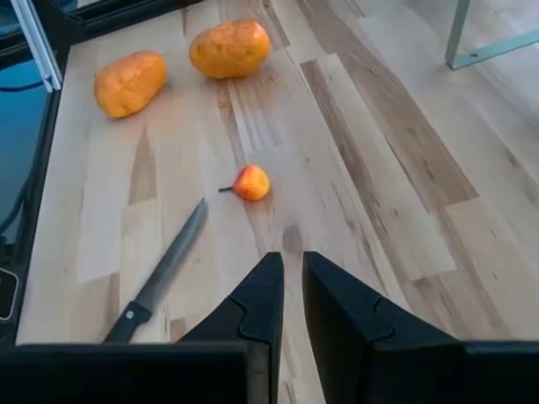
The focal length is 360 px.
check: width of the fruit at <131, 79> < 100 millimeters?
A: No
B: Yes
Answer: B
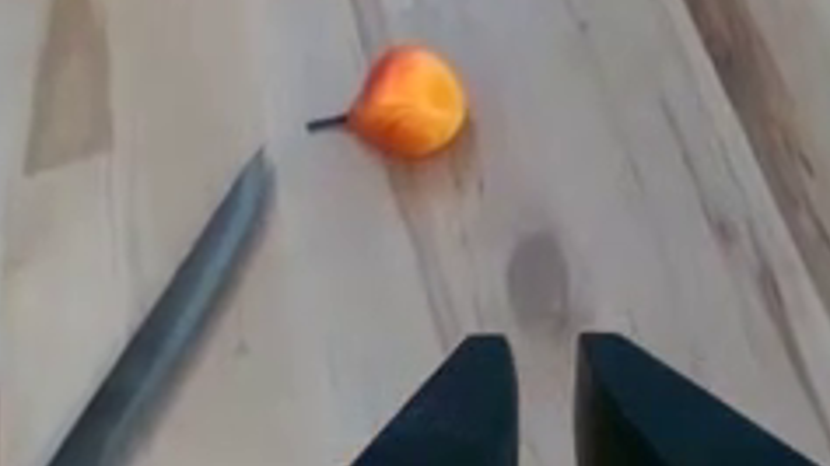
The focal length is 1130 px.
check: width of the orange-red fruit at <407, 113> < 43 millimeters?
A: Yes
B: No
Answer: A
